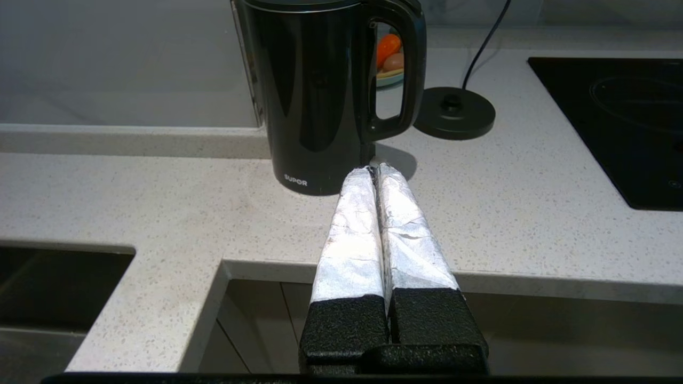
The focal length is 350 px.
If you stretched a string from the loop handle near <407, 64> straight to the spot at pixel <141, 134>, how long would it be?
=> 37.7 cm
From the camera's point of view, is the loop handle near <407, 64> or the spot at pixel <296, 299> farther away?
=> the spot at pixel <296, 299>
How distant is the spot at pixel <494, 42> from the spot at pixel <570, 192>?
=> 45.2 cm
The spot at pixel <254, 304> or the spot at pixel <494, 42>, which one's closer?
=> the spot at pixel <254, 304>
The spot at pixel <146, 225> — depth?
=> 41.8 cm
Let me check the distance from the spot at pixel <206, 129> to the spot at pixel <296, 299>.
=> 26.3 cm
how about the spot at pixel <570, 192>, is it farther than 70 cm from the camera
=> no
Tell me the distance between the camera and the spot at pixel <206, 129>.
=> 47.8 cm
